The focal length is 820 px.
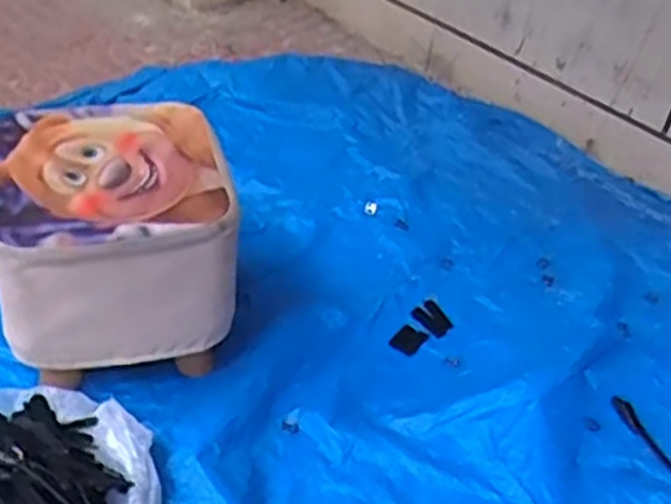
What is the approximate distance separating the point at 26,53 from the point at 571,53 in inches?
41.93

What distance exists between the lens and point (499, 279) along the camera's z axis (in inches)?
48.32

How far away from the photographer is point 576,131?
1.53m

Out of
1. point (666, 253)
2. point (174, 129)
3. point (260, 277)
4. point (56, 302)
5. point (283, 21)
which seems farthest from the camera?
point (283, 21)

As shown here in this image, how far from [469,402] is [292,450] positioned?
228 mm

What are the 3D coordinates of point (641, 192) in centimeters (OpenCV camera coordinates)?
(54.4, -10.5, 144.8)

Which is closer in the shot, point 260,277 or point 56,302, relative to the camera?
point 56,302

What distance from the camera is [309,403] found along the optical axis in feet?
3.33

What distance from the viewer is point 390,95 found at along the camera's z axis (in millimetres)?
1488

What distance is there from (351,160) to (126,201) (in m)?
0.58

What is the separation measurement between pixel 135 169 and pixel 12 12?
3.443 ft

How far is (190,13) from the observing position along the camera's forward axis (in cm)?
180.5

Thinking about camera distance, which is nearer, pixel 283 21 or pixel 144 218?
pixel 144 218

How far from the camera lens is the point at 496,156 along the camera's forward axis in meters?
1.44

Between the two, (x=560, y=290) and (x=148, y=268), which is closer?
(x=148, y=268)

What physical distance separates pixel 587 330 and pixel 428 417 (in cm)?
29.3

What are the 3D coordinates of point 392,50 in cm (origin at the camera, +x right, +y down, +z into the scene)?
(12.0, -42.4, 173.0)

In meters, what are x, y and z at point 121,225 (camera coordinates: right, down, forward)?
(-0.216, -0.027, 0.842)

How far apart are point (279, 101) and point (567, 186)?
526mm

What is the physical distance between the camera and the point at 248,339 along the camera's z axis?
109.7 cm

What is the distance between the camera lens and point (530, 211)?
137.5cm

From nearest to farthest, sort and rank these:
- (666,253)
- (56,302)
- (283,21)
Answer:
(56,302)
(666,253)
(283,21)

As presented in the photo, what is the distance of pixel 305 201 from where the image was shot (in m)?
1.32
